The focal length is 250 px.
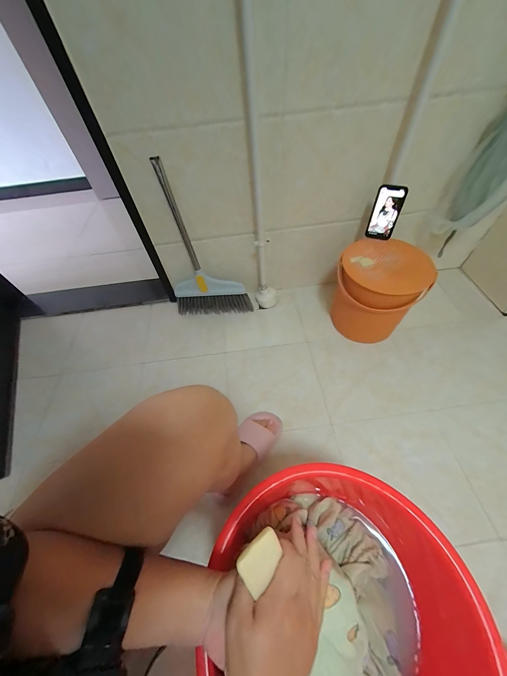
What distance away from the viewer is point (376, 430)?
2.391ft

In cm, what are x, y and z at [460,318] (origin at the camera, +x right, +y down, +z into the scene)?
(77.4, -7.2, 93.5)

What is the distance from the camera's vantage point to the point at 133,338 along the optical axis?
3.257 ft

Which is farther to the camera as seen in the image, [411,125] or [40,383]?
[40,383]

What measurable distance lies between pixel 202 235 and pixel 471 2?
30.01 inches

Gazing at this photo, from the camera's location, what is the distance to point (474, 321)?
36.32 inches

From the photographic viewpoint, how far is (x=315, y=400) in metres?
0.791

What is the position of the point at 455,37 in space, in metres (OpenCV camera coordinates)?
(0.423, -0.629, 0.524)

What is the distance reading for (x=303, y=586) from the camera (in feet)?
0.826

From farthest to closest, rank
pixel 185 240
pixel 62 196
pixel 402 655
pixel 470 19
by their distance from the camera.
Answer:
1. pixel 62 196
2. pixel 185 240
3. pixel 470 19
4. pixel 402 655

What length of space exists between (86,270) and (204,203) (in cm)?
91.3

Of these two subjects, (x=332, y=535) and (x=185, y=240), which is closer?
(x=332, y=535)

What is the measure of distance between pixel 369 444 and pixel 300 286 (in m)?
0.638

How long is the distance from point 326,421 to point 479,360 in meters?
0.568

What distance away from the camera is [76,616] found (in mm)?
234

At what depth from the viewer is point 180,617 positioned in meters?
0.257

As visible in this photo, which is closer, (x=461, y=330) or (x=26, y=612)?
(x=26, y=612)

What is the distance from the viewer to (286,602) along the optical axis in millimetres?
238

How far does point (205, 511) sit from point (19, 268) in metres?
1.533

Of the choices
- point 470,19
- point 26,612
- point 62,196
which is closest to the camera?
point 26,612

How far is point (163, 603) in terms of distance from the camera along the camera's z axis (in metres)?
0.262

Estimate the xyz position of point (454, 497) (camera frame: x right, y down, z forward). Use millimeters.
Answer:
(500, 397, 623)

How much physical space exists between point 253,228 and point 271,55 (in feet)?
1.297
